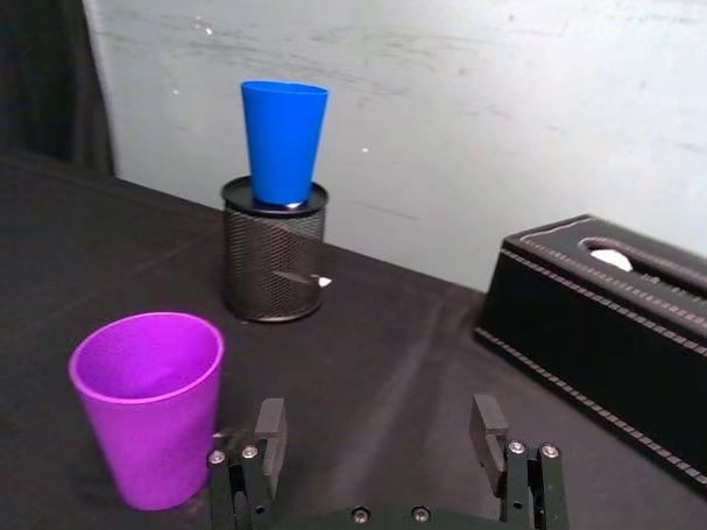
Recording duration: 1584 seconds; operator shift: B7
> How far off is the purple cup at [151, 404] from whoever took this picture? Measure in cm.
17.4 cm
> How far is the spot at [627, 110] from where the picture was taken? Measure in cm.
56.4 cm
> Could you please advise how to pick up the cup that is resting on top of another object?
Grip its sides gently and lift straight up.
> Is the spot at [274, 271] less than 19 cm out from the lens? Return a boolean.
false
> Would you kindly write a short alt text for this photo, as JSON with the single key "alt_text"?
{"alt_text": "A robot gripper facing several household items on a dark cloth-covered surface"}
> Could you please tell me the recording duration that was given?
1584 seconds
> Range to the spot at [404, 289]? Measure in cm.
44.6 cm
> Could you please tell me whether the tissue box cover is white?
No, it's black.
